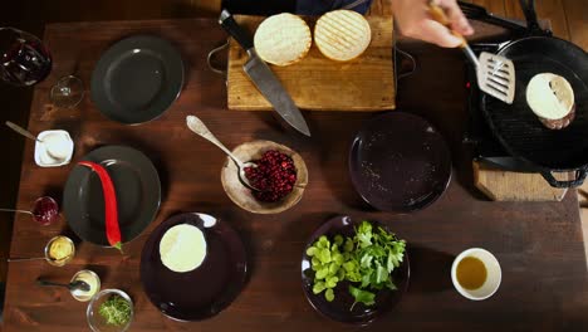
**How far does the black plate seen at (199,281) sit from the wooden bowl seen at (246,194)?**
~0.20 meters

**depth of the red chili pepper seen at (108,204)**
~1.32 meters

**Which spans more at its longest, the red chili pepper seen at (108,204) or the chef's knife seen at (264,76)?**
The chef's knife

**Q: distance between the chef's knife seen at (264,76) and the spoon in bowl seen at (215,141)?**
~0.17 meters

